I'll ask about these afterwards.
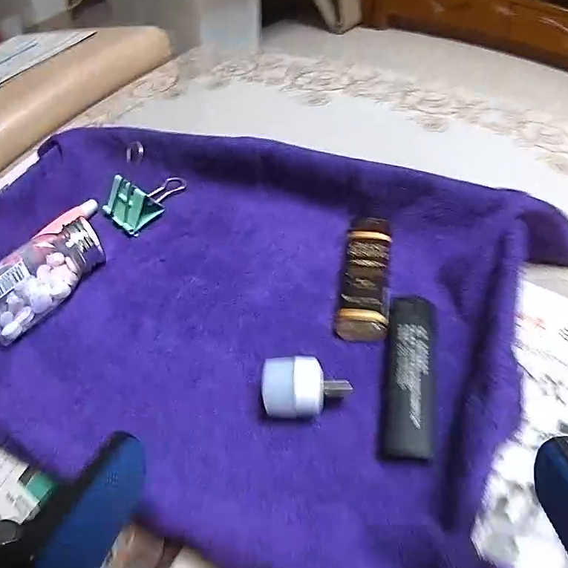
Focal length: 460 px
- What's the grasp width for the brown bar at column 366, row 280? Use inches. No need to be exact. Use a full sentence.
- Side to side, the width of the brown bar at column 366, row 280 is about 1 inch.
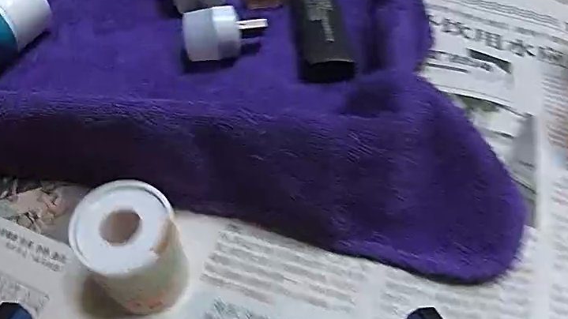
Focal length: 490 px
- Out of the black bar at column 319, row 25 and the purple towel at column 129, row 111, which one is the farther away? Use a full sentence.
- Comparing the purple towel at column 129, row 111 and the black bar at column 319, row 25, the more distant object is the black bar.
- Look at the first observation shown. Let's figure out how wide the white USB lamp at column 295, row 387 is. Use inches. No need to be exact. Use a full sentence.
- The real width of the white USB lamp at column 295, row 387 is roughly 1 inch.
